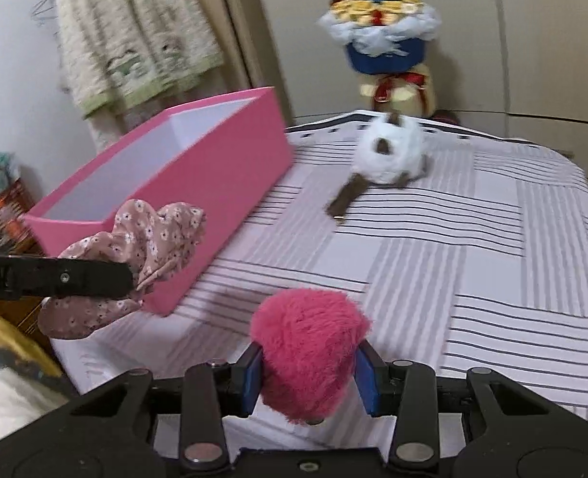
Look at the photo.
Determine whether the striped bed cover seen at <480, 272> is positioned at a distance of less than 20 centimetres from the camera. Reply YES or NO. NO.
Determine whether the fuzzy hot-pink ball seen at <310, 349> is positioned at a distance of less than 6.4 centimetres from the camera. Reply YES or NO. NO.
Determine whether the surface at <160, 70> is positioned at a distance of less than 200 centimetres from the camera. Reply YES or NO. YES.
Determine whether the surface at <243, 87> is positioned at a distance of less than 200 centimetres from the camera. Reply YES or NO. YES.
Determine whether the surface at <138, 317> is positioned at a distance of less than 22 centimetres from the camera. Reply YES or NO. NO.
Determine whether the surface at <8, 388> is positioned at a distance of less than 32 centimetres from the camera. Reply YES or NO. NO.
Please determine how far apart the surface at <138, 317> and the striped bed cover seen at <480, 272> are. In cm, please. 30.4
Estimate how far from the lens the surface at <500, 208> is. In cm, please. 31.4
